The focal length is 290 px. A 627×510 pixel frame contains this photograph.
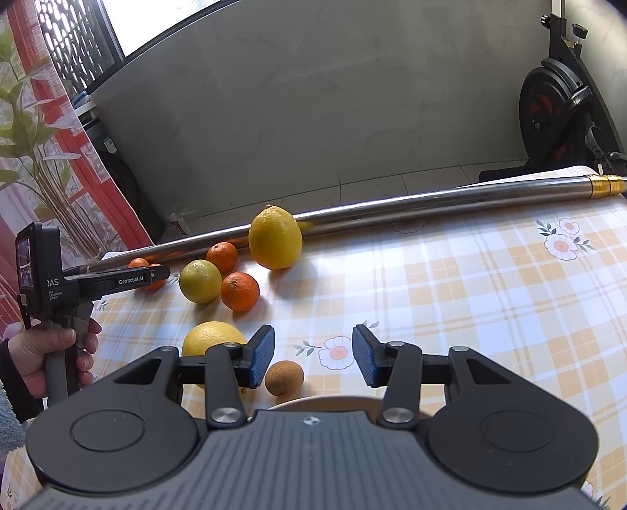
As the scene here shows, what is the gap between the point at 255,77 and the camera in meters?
1.06

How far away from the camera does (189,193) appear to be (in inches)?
59.15

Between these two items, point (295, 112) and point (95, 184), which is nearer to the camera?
point (95, 184)

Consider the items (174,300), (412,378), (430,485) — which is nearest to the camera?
(430,485)

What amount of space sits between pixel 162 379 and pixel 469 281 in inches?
9.34

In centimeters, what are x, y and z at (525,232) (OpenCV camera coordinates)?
(21.9, -2.7, 23.9)

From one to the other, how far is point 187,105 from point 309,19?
0.68 metres

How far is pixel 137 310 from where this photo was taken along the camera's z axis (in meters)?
0.34

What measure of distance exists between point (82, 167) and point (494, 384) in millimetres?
1035

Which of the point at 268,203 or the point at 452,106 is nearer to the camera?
the point at 452,106

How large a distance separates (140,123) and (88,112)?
0.34 m

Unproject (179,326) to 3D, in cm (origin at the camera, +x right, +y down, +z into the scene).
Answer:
(-14.4, 7.4, 29.3)

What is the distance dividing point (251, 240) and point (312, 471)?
0.26 meters

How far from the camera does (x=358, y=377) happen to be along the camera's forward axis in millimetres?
199

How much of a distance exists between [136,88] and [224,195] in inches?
30.31

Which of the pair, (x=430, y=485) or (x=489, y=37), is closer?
(x=430, y=485)

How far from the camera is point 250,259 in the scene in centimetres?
34.3

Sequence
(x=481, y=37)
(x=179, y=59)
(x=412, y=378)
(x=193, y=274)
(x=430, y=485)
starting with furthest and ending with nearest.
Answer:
(x=179, y=59) > (x=481, y=37) > (x=193, y=274) > (x=412, y=378) > (x=430, y=485)

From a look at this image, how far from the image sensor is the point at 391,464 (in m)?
0.04

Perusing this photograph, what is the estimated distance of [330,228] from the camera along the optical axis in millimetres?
322

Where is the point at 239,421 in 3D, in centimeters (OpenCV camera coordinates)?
(-1.6, 3.5, 5.6)

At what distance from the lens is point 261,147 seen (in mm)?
1291

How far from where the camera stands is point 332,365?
21.3cm
